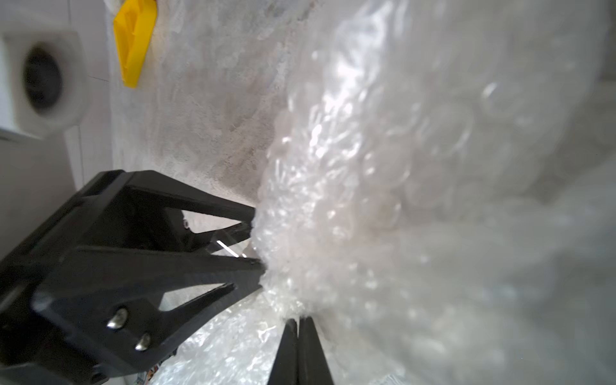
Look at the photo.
Need depth of the point at [240, 112] from the camera. Use mm. Tell me briefly.
Answer:
About 203 mm from the camera.
Tell me the distance between the camera and the point at [223, 158]. Use mm. Tell me briefly.
Answer:
227 mm, roughly.
Checking: how far is the point at [117, 119] from the point at [240, 112], in mm? Tell me briefly.
Answer:
401 mm
the depth at the point at [269, 80], in mm? Tell me briefly.
Answer:
It's roughly 176 mm from the lens.
For my depth test, please say which of the point at [230, 146] and the point at [117, 119] is the farther object. Tell me briefly.
Answer:
That's the point at [117, 119].
How do the point at [226, 145] and the point at [162, 81] compare, which is closer to the camera? Tell me briefly.
Answer:
Closer: the point at [226, 145]
